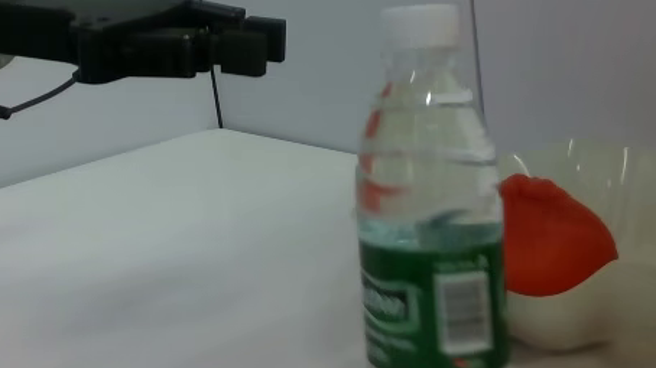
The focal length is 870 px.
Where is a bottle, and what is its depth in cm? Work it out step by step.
Location: (428, 198)
Edges: (359, 232), (502, 224)
Apparent size = sqrt((502 - 359)**2 + (232 - 224)**2) = 143 px
Physical size ~ 5.3 cm
Distance from the camera = focal length * physical size / apparent size = 870 * 5.3 / 143 = 32.2 cm
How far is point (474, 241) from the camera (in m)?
0.323
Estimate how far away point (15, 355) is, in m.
0.502
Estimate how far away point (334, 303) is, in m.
0.507
